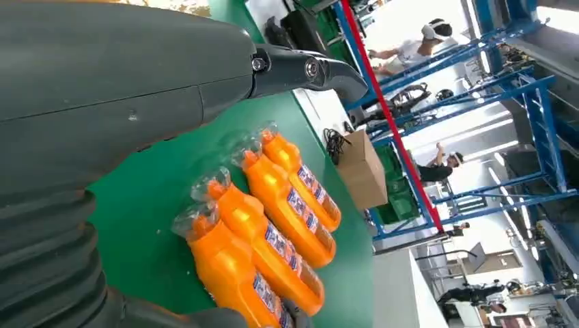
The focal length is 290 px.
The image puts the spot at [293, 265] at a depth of 43.1 centimeters.
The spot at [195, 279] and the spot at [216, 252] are 5.2 centimeters apart.
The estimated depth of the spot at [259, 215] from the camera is 40.3 centimeters.
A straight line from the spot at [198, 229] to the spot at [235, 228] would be 6.1 centimeters long.
